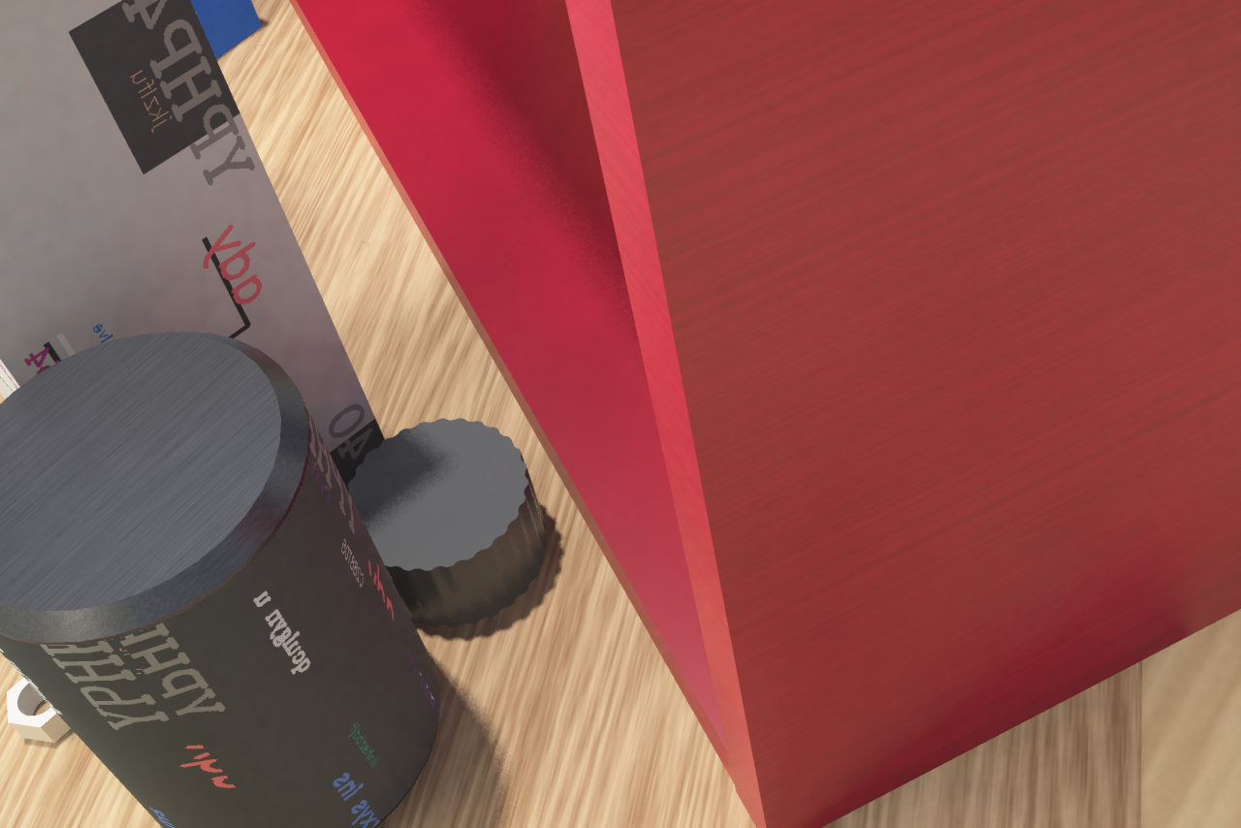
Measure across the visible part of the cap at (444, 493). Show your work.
Real span: about 5.2 cm
Edges: (412, 427), (502, 608)
Span in the image = sqrt((502 - 412)^2 + (608 - 427)^2) = 202 px
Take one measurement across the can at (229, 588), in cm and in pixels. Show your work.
Real span: about 7.0 cm
Edges: (32, 686), (362, 522)
Span in the image = sqrt((362 - 32)^2 + (686 - 522)^2) = 369 px
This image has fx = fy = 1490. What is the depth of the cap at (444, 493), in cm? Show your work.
Distance from the camera = focal length * real span / span in the image = 1490 * 5.2 / 202 = 38.4 cm
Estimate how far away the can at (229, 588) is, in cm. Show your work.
Distance from the camera = focal length * real span / span in the image = 1490 * 7.0 / 369 = 28.3 cm
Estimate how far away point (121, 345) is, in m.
0.303
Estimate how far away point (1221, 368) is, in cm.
26.8
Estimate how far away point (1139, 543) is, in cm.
30.2
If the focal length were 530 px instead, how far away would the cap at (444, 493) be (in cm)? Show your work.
Distance from the camera = focal length * real span / span in the image = 530 * 5.2 / 202 = 13.6 cm
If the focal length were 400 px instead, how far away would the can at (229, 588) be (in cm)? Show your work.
Distance from the camera = focal length * real span / span in the image = 400 * 7.0 / 369 = 7.6 cm
